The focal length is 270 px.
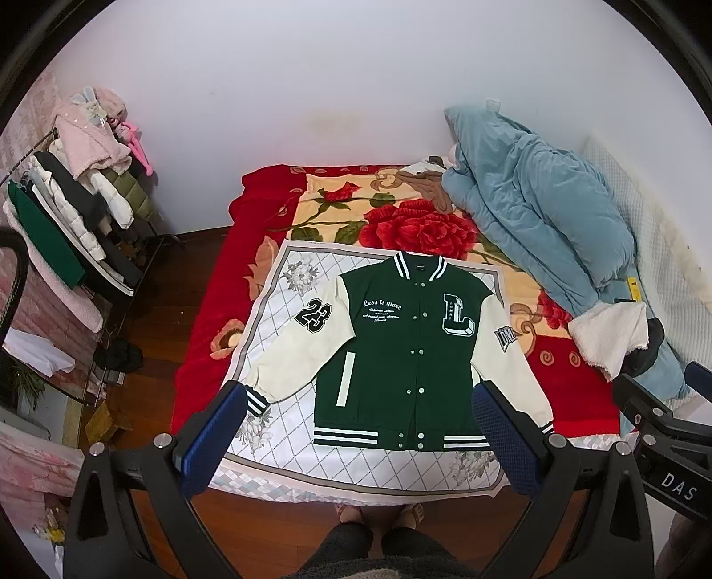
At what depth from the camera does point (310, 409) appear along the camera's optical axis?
0.718 metres

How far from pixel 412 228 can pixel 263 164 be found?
2.988 ft

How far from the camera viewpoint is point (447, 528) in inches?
33.44

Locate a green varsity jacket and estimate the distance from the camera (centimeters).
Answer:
(400, 351), 81.5 centimeters

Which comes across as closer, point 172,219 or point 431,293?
point 431,293

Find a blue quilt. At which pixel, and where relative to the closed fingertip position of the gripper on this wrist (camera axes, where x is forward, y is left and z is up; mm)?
(534, 214), offset (795, -728, 400)

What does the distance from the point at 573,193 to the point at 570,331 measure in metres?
0.541

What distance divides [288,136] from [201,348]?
1110 millimetres

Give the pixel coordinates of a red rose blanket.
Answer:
(423,227)

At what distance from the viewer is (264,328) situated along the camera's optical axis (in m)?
0.861

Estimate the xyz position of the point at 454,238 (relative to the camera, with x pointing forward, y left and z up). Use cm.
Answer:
(108.8, -40.3, 26.7)

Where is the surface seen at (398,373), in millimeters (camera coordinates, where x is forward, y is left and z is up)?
(777, -112, -212)

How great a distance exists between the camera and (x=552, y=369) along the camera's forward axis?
0.790 m

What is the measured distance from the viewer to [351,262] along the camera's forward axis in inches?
39.73

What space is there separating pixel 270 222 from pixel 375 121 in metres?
0.743

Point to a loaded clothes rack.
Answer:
(80,222)

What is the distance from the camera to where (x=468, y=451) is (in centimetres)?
64.5

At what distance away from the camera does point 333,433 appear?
0.676 metres

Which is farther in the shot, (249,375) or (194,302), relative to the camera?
(194,302)

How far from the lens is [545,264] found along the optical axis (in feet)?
3.023

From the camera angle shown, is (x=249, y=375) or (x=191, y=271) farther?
(x=191, y=271)

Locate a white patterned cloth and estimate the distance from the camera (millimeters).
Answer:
[276, 427], 684 millimeters
